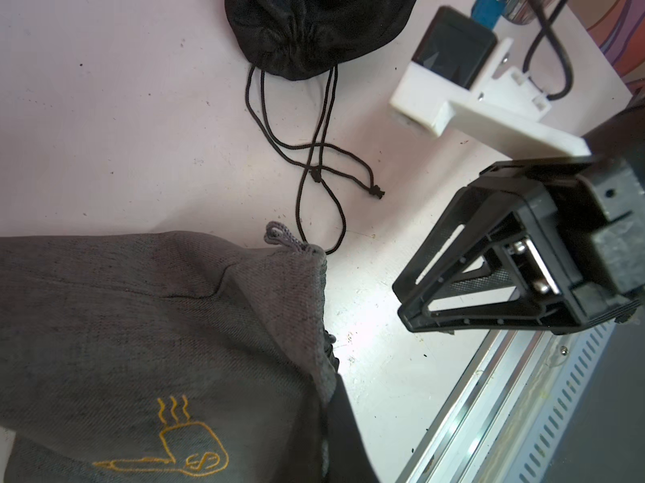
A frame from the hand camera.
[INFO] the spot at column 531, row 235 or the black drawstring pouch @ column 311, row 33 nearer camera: spot at column 531, row 235
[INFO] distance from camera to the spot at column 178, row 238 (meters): 0.20
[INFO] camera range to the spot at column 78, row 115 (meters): 0.21
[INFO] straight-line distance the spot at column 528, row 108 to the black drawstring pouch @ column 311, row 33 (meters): 0.18
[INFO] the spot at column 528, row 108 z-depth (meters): 0.13
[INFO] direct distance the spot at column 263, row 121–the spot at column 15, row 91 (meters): 0.19
